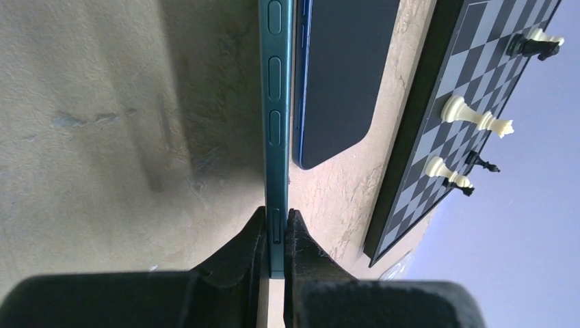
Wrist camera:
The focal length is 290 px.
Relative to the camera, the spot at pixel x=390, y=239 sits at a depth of 376 millimeters.
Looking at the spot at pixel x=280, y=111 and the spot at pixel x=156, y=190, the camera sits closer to the spot at pixel x=280, y=111.
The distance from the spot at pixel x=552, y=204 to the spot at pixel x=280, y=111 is 606 millimeters.
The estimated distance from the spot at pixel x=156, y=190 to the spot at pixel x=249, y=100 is 58 millimeters.
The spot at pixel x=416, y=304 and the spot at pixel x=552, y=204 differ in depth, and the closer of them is the spot at pixel x=416, y=304.
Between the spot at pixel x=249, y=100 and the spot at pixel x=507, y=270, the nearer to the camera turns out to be the spot at pixel x=249, y=100.
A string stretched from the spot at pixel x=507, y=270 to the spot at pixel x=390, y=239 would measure 387 millimeters.
